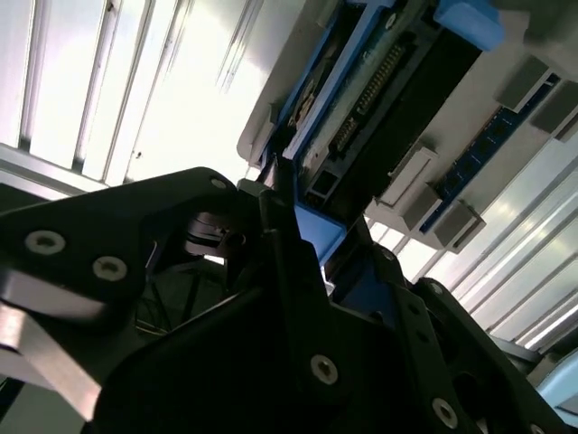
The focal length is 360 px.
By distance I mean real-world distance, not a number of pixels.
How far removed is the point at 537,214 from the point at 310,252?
12.30 inches

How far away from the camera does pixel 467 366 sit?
0.095 m

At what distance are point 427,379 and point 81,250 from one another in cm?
7.3

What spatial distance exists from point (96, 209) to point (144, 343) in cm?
3.1

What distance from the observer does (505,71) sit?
24.6cm

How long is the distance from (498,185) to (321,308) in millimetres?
277

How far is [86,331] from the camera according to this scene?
0.063 metres

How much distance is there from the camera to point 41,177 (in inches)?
11.39

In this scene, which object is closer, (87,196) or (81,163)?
(87,196)

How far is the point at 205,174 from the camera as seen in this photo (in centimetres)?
10.7

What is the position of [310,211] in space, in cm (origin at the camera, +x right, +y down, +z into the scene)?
(0.8, -0.1, 11.8)

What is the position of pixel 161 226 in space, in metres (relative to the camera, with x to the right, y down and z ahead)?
(-0.031, 0.003, 0.088)

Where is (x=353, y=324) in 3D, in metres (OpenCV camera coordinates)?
(0.016, 0.026, 0.087)

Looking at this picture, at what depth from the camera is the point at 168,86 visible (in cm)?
25.5

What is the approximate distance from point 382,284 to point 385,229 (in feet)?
0.738

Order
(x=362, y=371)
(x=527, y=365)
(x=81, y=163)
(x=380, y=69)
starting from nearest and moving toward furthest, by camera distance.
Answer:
1. (x=362, y=371)
2. (x=380, y=69)
3. (x=81, y=163)
4. (x=527, y=365)

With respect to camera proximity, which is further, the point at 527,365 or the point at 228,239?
the point at 527,365

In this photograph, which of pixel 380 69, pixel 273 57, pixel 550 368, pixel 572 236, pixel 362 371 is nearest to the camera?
pixel 362 371

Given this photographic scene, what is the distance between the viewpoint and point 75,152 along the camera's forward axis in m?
0.280

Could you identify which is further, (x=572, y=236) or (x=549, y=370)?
(x=549, y=370)

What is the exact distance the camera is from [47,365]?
6.2 cm

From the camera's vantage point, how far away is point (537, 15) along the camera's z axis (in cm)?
11.4

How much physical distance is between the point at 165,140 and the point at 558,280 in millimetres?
397
